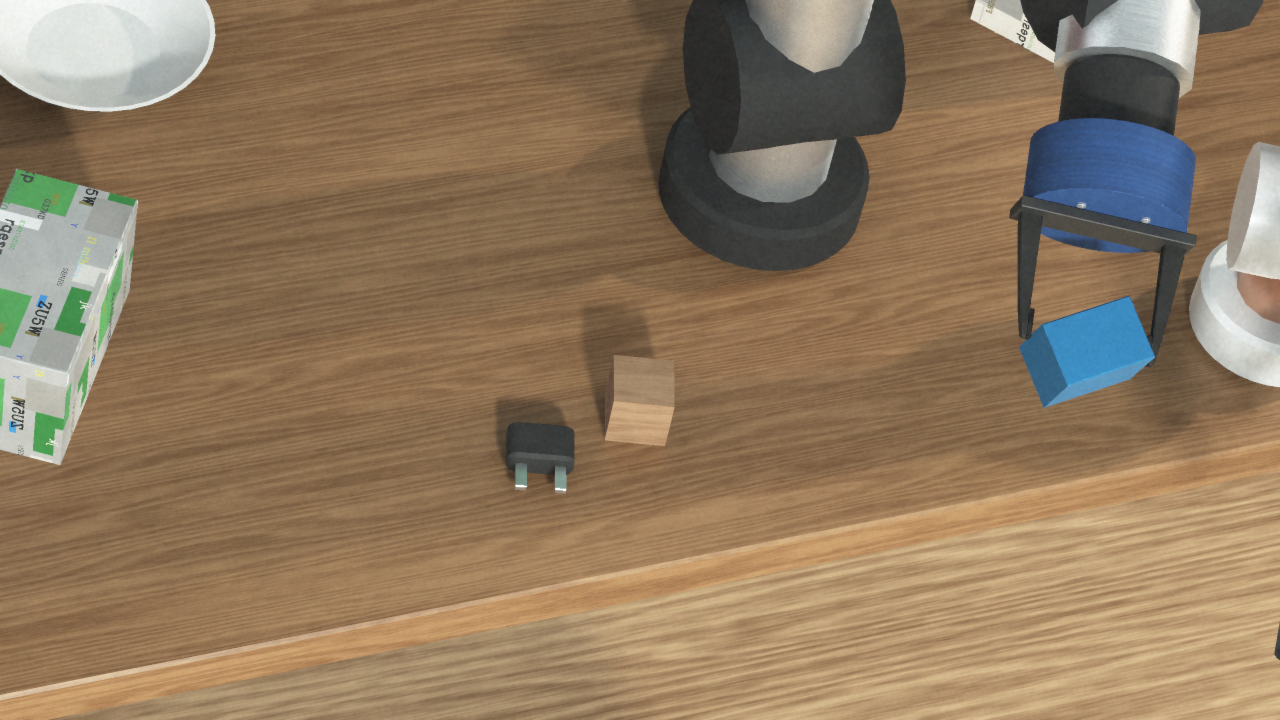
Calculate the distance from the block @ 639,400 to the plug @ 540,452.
0.06 m
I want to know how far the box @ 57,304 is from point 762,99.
0.41 m
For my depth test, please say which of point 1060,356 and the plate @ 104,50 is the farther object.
the plate @ 104,50
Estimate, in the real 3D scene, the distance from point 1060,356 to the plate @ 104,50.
0.70 m
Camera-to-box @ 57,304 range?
2.24 m
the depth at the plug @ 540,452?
2.31 m
